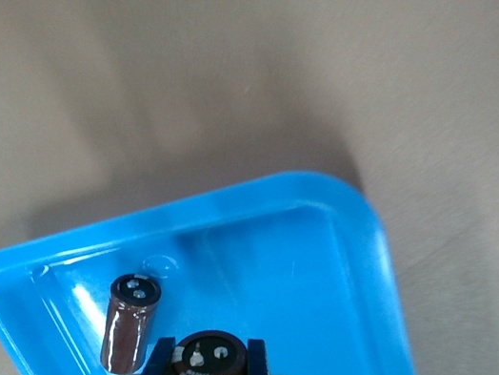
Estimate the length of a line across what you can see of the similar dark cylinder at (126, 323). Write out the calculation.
True size: about 2.6 cm
Opposite edges: (106, 321), (148, 327)
Size in the image = sqrt((148 - 106)^2 + (327 - 321)^2) = 42 px
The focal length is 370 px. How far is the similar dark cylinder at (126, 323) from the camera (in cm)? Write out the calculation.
Depth = focal length * true size / size in the image = 370 * 2.6 / 42 = 22.9 cm
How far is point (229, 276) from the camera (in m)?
0.212
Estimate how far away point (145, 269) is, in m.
0.229
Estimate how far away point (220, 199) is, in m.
0.162
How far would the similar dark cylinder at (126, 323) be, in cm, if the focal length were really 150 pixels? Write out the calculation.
Depth = focal length * true size / size in the image = 150 * 2.6 / 42 = 9.3 cm
